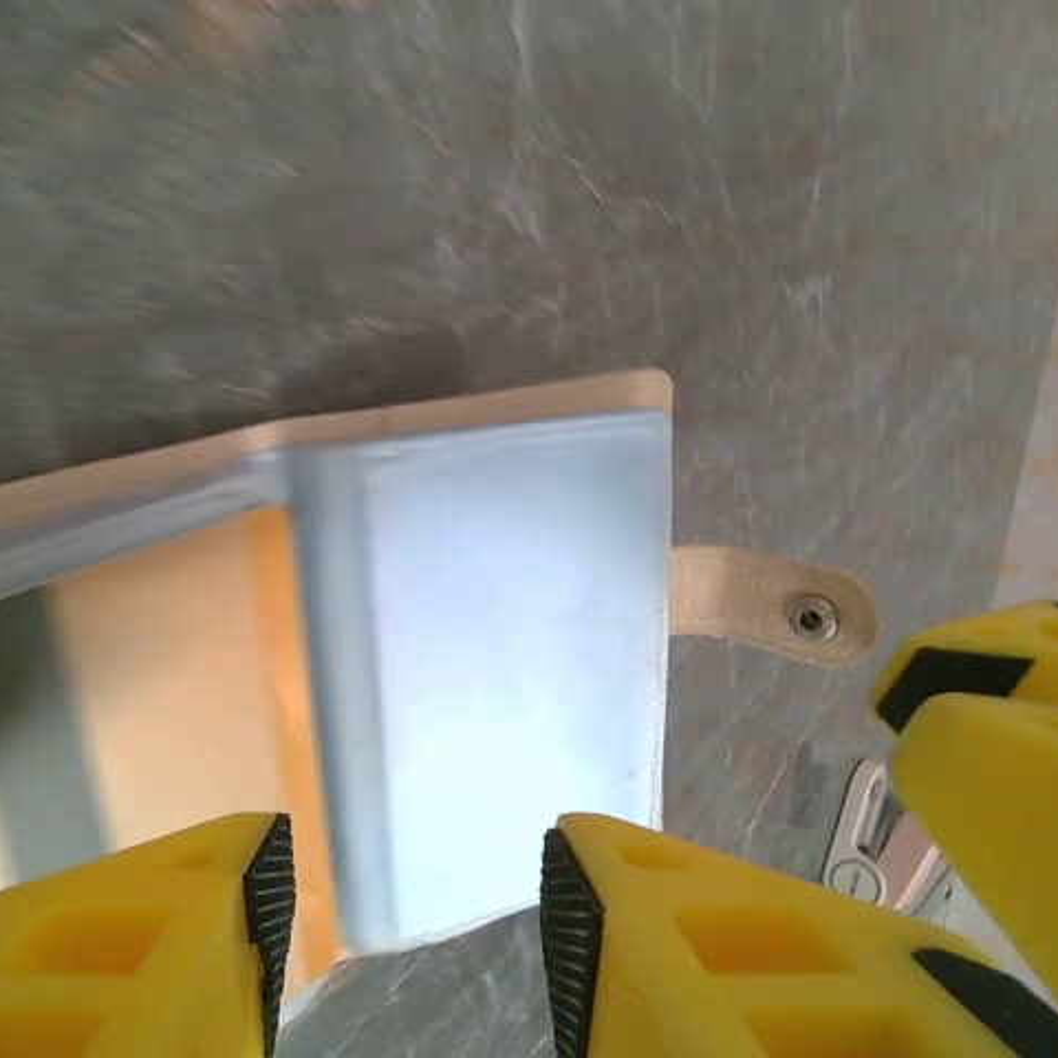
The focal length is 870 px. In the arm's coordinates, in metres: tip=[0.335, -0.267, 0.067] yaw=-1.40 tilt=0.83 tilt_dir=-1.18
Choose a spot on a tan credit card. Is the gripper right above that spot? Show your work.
Tan credit card: at (164, 697)
Spot straight below the gripper: (199, 721)
Error right in the image ≈ -0.005 m
Error up in the image ≈ 0.005 m
Image right, in the arm's axes = (cos(yaw), sin(yaw)) = (cos(-1.40), sin(-1.40)) = (0.170, -0.985)
Image up, in the arm's axes = (-sin(yaw), cos(yaw)) = (0.985, 0.170)
Move = error right × image right + error up × image up = -0.005 × (0.170, -0.985) + 0.005 × (0.985, 0.170) = (0.004, 0.006) m
Target = tip + move = (0.335, -0.267) + (0.004, 0.006) = (0.339, -0.261) m
Distance to move = √(0.004² + 0.006²) = 0.007 m
Lined up (within 0.02 m)? 0.007 < 0.02, so yes
